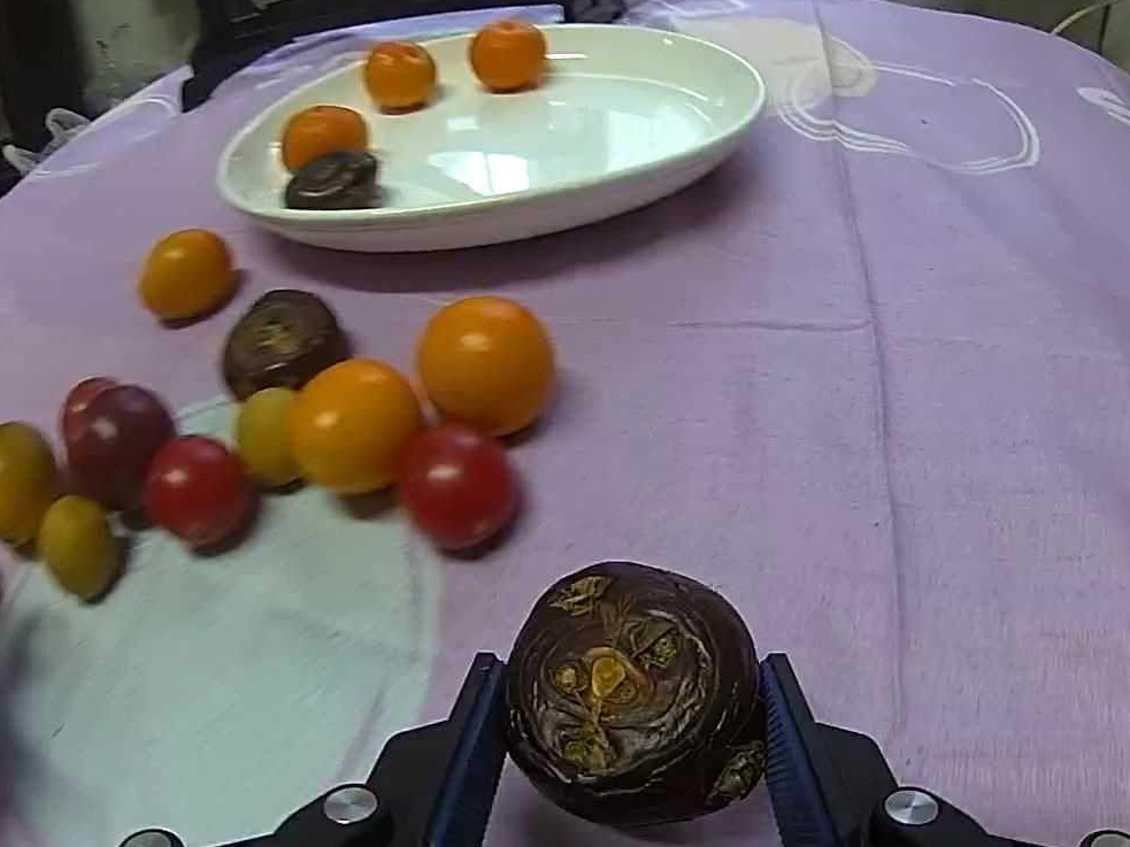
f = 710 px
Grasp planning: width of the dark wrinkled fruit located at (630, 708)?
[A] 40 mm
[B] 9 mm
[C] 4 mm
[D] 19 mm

A

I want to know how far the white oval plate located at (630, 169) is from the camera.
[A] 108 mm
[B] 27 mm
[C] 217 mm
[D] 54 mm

C

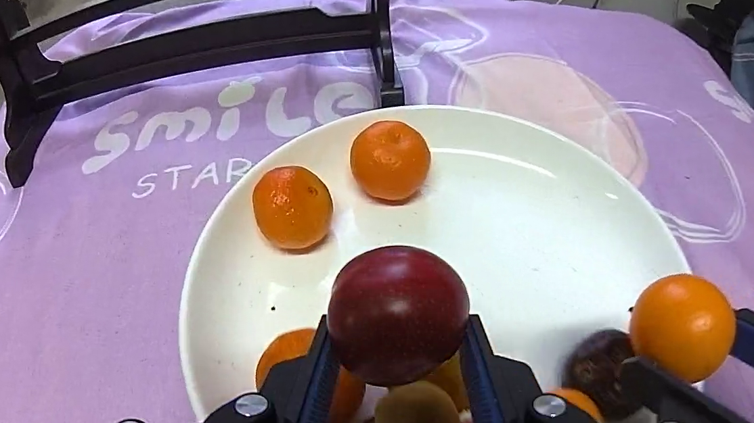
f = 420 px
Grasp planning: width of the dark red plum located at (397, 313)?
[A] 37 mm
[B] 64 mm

A

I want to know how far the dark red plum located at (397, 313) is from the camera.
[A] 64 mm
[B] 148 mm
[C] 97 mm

C

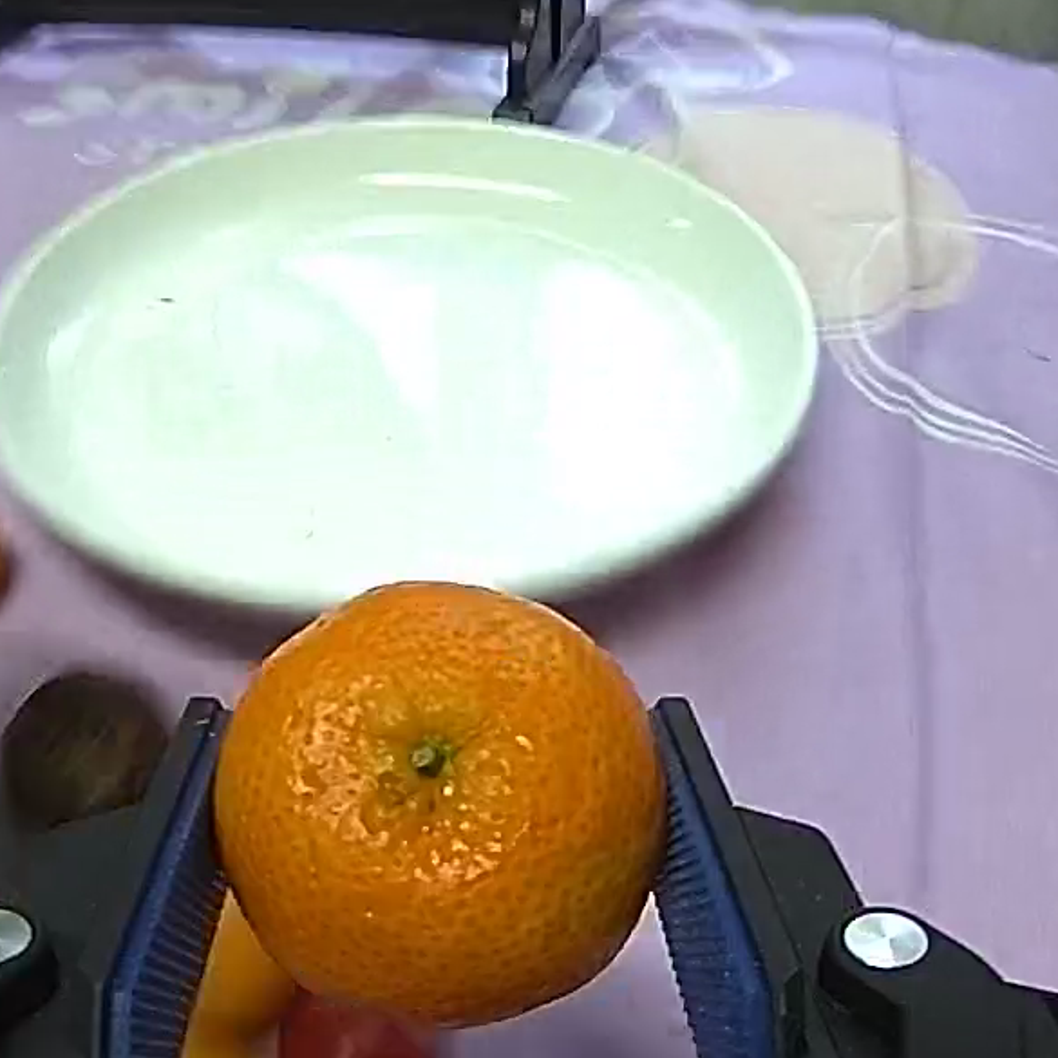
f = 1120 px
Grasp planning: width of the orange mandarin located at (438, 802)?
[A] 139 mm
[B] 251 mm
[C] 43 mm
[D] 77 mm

C

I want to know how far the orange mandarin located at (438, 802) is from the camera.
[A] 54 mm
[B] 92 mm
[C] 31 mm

B

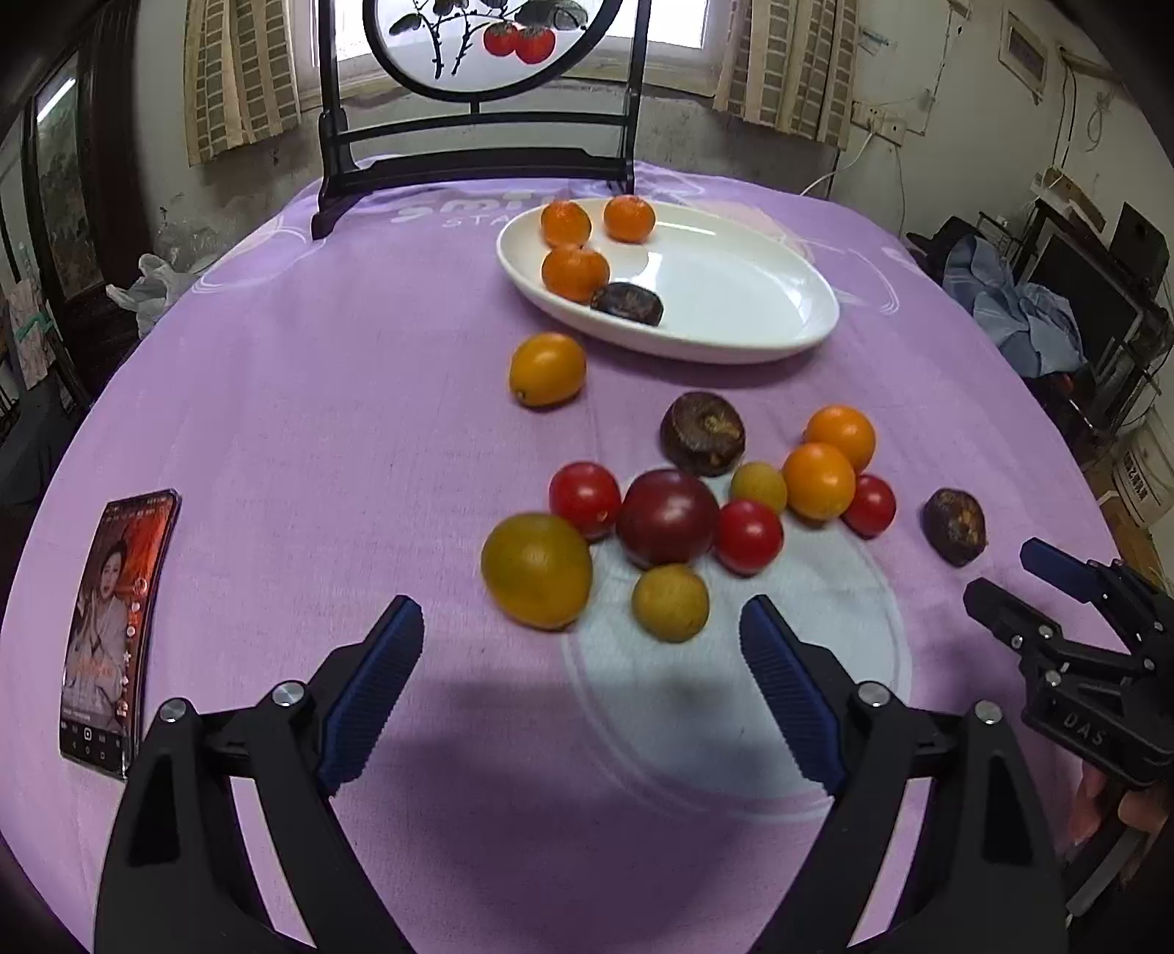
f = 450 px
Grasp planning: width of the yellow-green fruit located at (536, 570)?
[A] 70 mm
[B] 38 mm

B

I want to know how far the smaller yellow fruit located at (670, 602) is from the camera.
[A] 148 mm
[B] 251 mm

A

